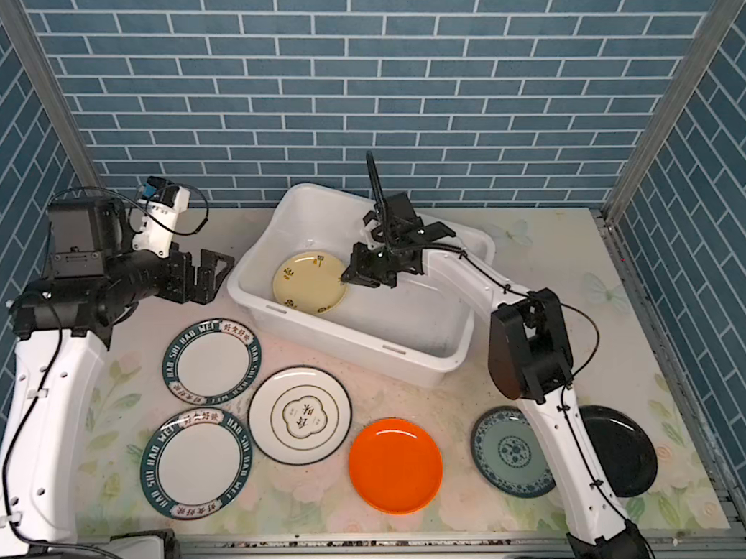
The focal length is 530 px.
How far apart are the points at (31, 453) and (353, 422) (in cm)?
57.0
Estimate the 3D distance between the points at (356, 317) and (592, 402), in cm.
45.3
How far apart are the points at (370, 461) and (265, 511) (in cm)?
18.2
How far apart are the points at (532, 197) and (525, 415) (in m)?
0.694
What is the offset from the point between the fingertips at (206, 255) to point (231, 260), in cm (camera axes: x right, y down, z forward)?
4.2, 0.7, -3.4
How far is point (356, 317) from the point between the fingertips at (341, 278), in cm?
8.4
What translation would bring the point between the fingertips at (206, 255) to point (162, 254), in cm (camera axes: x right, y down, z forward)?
-2.8, 0.0, -10.1
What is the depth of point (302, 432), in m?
0.895
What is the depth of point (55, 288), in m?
0.494
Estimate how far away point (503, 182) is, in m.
1.208
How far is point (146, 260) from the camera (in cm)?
62.5
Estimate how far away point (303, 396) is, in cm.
92.8
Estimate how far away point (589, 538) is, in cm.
65.6
